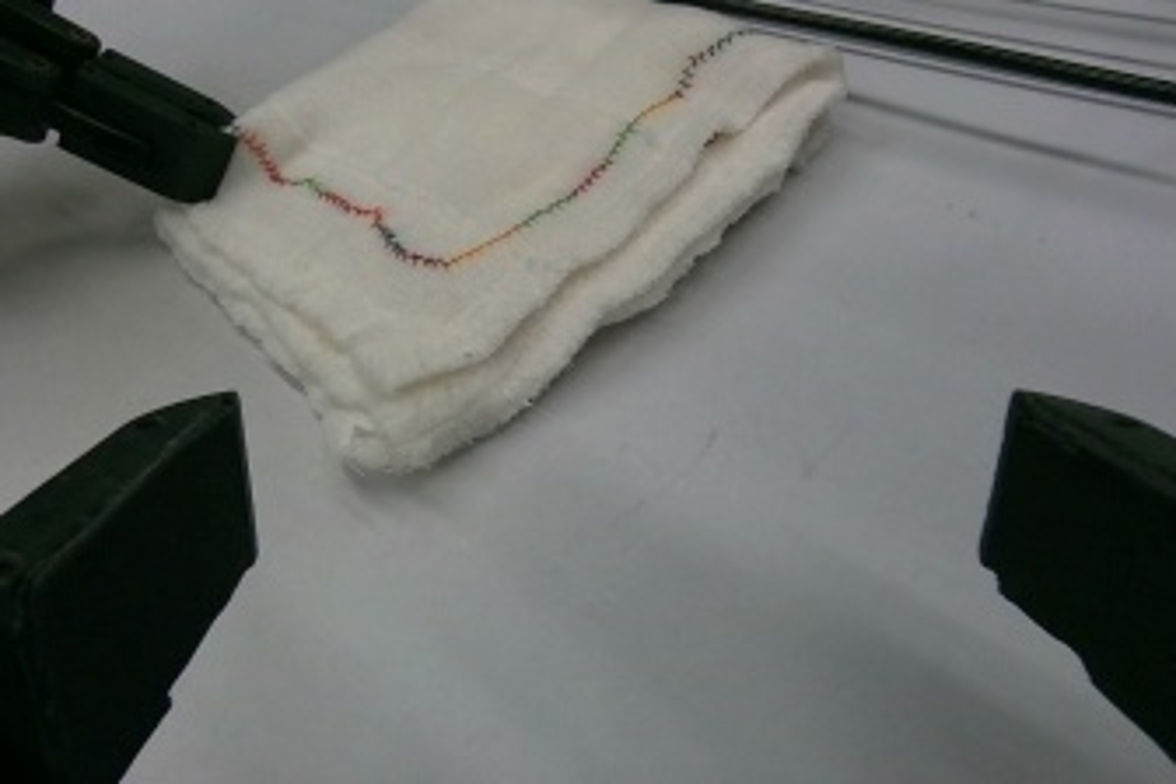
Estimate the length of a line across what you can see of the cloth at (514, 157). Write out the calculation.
Actual size ≈ 14.3 cm
Edge pixels: (269, 352), (700, 11)
Apparent size = sqrt((700 - 269)^2 + (352 - 11)^2) = 550 px
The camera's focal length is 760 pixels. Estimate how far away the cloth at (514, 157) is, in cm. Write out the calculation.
Depth = focal length * actual size / apparent size = 760 * 14.3 / 550 = 19.8 cm
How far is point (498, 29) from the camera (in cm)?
22.2
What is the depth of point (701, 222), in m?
0.167
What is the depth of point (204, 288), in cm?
20.3
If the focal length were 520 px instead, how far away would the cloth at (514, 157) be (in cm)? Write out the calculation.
Depth = focal length * actual size / apparent size = 520 * 14.3 / 550 = 13.5 cm
